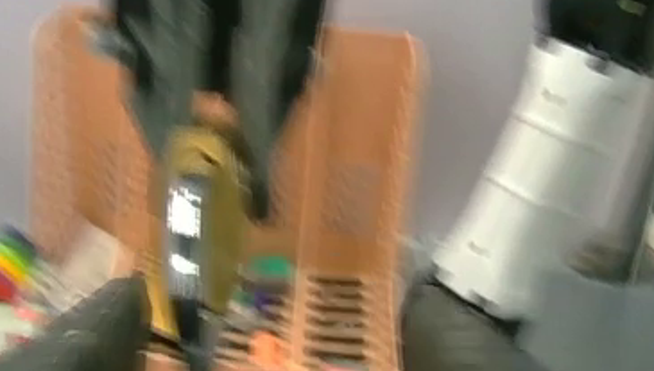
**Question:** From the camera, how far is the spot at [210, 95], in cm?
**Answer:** 20.3 cm

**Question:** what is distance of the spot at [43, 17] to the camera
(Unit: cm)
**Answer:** 74.0 cm

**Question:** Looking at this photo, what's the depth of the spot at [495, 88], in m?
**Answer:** 0.830 m

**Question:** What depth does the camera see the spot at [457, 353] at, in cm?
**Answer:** 10.8 cm

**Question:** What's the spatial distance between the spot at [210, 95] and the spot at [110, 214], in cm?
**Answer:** 62.8 cm

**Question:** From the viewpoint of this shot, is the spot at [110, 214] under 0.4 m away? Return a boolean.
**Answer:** False

